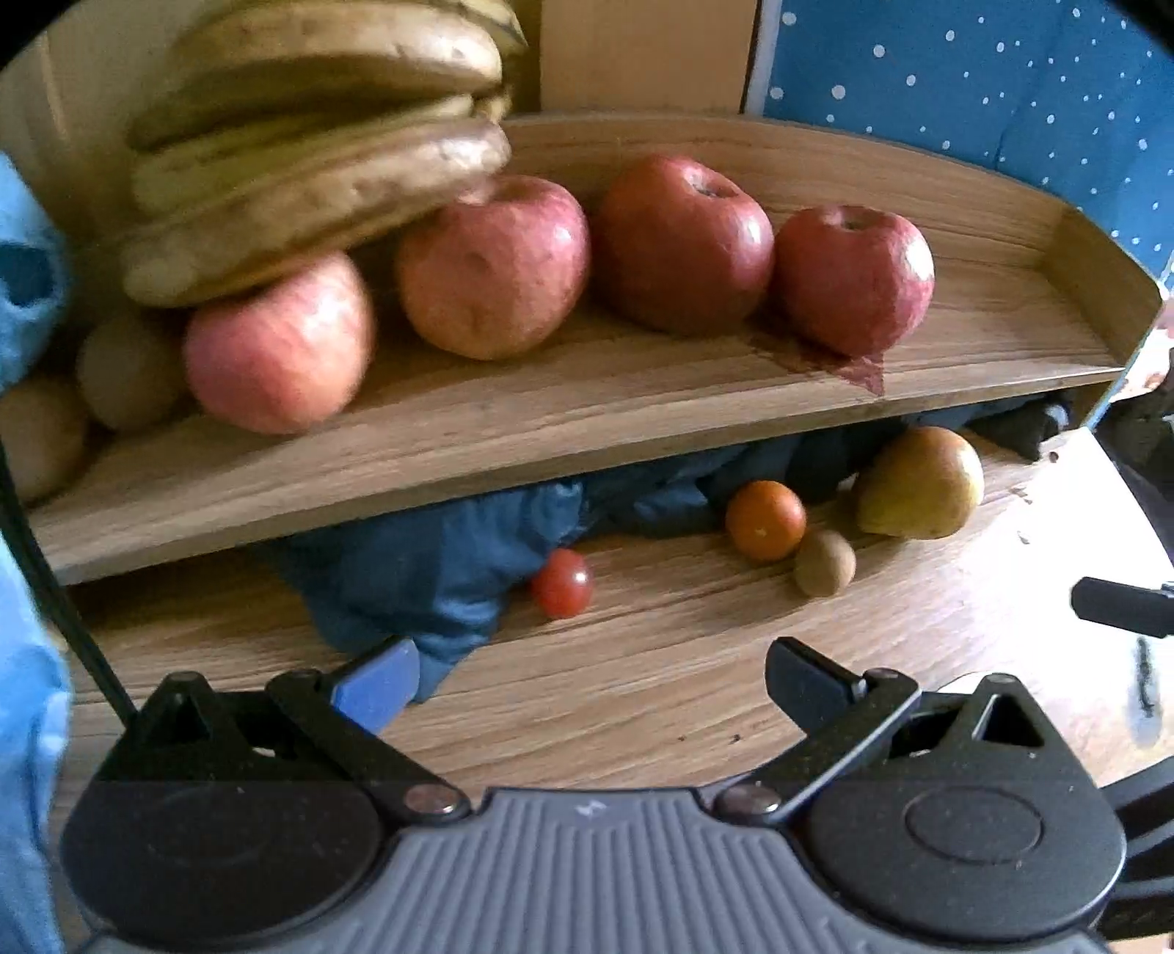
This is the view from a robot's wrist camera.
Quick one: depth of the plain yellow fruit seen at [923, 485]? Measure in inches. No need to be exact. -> ~8 in
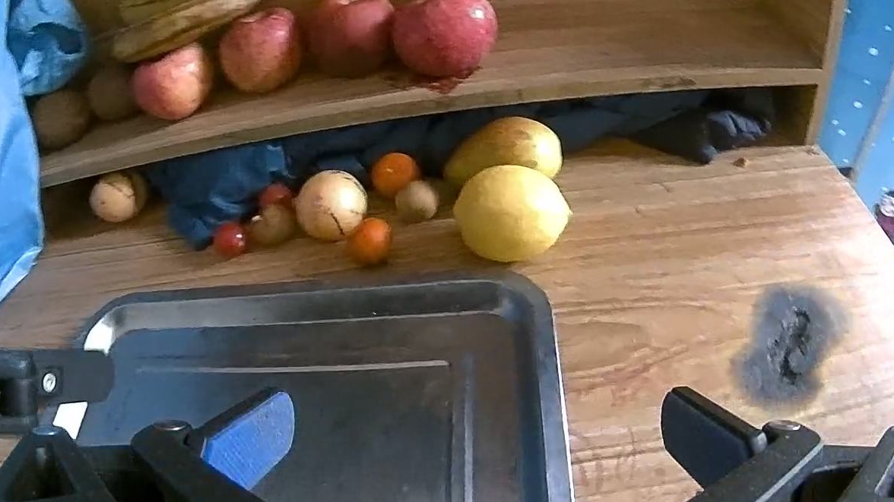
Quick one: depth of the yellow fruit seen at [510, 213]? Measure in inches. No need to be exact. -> ~12 in
